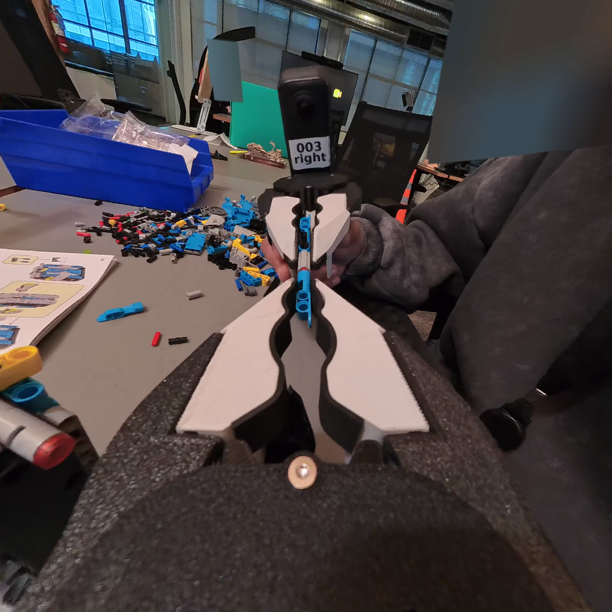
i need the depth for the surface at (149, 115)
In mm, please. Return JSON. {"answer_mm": 4584}
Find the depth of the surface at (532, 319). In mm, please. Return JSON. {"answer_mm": 218}
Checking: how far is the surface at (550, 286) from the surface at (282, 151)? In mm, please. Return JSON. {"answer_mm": 1356}
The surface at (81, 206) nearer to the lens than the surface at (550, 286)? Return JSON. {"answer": false}
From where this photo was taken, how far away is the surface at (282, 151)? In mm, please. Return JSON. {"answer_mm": 1288}
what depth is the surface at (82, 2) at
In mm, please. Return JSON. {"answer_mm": 4314}
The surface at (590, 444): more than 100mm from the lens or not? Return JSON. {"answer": true}
